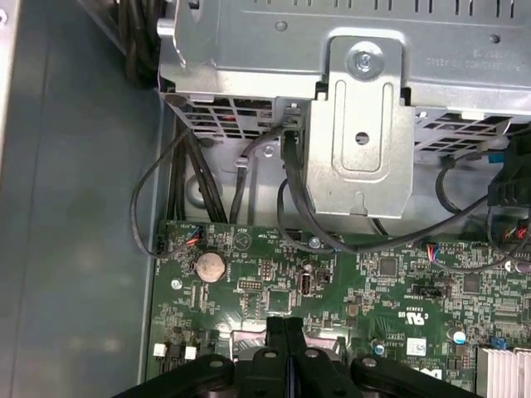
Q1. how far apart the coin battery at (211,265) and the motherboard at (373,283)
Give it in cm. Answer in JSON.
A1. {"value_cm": 11}

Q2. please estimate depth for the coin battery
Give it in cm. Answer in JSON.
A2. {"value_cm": 22}

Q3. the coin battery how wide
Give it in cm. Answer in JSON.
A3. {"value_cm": 2}

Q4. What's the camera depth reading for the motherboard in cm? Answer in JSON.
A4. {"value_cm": 23}

